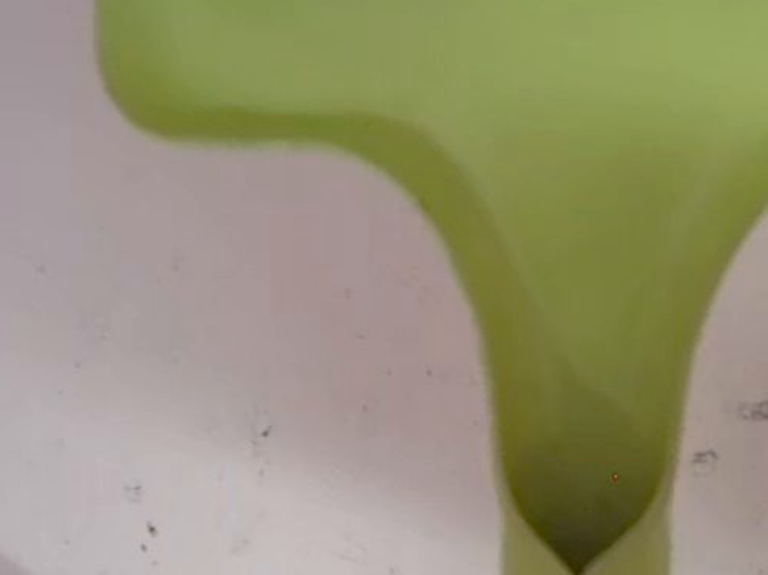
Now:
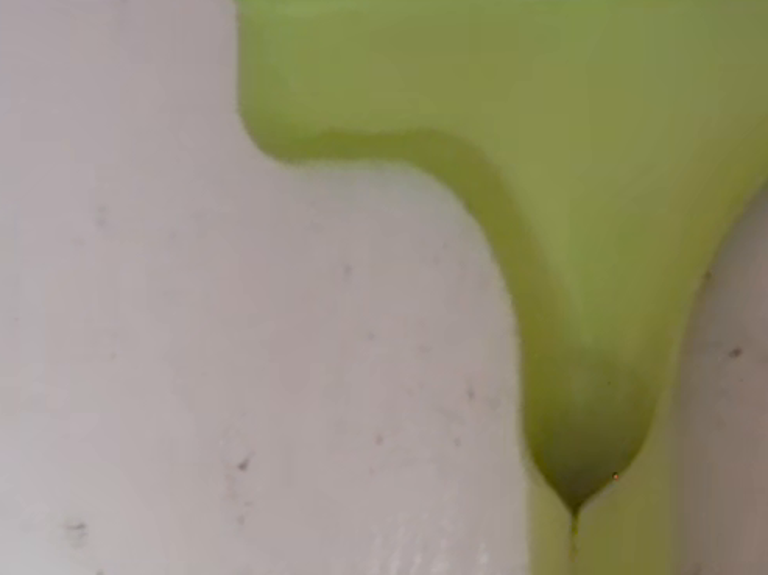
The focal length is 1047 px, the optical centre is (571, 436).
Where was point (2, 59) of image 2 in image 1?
[113, 160]
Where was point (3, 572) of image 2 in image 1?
[71, 529]
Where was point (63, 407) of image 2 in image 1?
[132, 399]
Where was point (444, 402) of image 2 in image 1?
[411, 380]
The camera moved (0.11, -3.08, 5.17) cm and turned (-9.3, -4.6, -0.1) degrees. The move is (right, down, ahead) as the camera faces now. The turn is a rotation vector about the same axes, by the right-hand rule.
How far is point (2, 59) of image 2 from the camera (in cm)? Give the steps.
Match in image 1: (113, 160)
Lens distortion: small, but non-square pixels can throw off triangulation
Depth by eye ≈ 11.3 cm
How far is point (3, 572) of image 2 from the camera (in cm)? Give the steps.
Match in image 1: (71, 529)
Lens distortion: small, but non-square pixels can throw off triangulation
Depth by eye ≈ 13.1 cm
